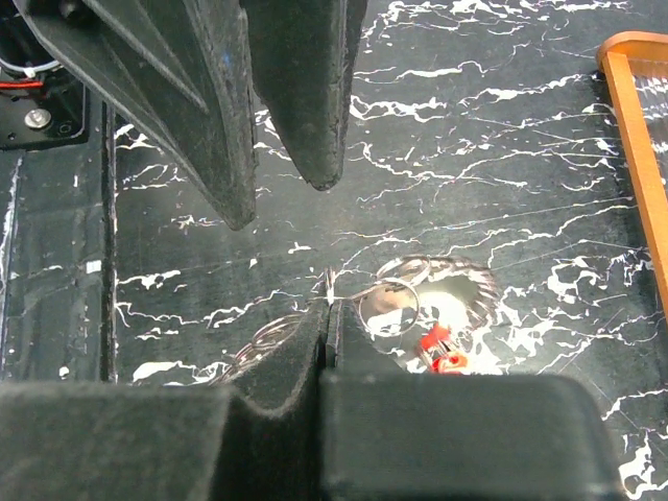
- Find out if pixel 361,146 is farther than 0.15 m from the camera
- yes
